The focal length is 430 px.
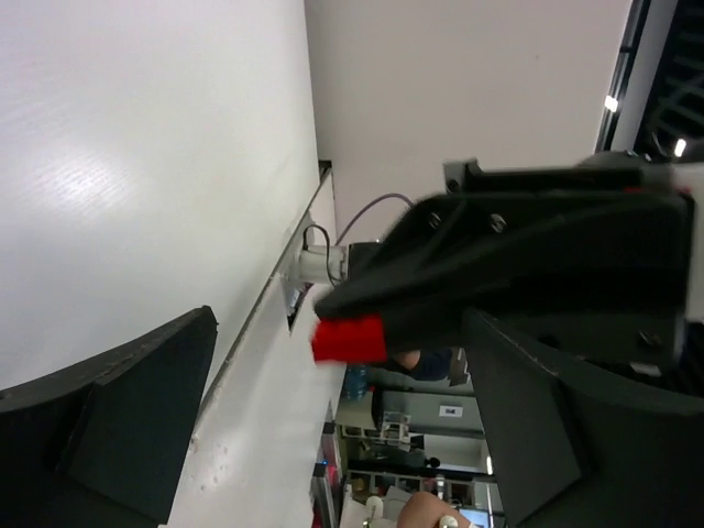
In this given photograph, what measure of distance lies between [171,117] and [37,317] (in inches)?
7.62

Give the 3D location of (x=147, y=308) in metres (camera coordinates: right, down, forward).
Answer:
(-0.162, 0.034, 0.334)

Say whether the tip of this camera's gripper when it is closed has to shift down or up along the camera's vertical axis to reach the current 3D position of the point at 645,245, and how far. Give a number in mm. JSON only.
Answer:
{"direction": "up", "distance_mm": 24}

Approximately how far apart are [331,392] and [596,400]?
107.3 cm

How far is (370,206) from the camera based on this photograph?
0.998 metres

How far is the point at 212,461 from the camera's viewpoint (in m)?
0.446

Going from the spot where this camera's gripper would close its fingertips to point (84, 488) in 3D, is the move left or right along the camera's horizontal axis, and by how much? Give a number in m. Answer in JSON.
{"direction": "left", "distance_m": 0.043}

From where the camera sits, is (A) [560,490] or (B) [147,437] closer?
(A) [560,490]

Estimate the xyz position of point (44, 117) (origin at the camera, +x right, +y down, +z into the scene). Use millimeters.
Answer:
(-172, -81, 236)

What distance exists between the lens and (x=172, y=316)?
1.212ft

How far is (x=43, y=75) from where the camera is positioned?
0.767 feet

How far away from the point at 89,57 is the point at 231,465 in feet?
1.405

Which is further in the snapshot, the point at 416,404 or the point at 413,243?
the point at 416,404

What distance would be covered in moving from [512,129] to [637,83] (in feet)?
11.332

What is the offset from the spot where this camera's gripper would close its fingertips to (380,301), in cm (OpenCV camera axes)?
(1.5, -0.6, -0.2)

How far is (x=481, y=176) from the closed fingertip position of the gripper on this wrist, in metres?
0.097

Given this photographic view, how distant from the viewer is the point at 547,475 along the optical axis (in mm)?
86

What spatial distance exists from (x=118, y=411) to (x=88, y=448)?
10 mm

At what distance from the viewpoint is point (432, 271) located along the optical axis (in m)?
0.151

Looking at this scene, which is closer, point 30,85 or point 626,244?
point 626,244

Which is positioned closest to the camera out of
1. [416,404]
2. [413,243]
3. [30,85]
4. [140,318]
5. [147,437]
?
[147,437]

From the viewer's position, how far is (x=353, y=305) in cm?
14.7

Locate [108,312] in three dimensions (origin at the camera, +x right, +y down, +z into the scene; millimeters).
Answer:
(-169, 33, 291)

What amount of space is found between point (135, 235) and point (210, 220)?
0.118 meters

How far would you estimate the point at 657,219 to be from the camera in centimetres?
13.4

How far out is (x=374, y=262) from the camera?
17.4 cm

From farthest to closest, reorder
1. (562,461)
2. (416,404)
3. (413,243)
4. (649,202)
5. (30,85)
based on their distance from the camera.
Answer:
(416,404), (30,85), (413,243), (649,202), (562,461)
